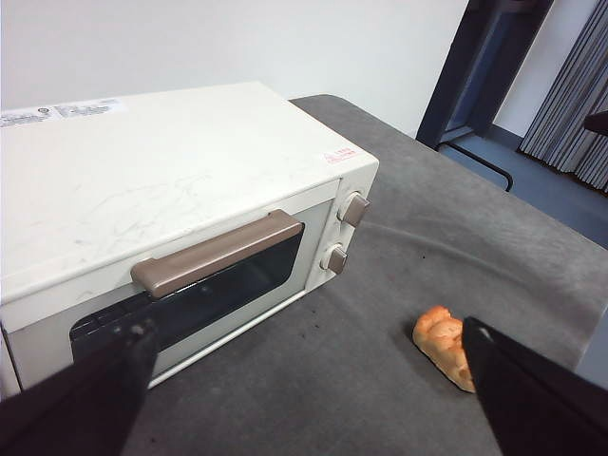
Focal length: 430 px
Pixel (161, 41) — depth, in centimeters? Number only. 73.2
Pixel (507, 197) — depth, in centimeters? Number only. 94.1
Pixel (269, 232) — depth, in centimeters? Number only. 33.8
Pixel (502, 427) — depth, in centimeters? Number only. 10.0
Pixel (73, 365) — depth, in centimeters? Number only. 9.4
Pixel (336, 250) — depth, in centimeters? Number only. 50.2
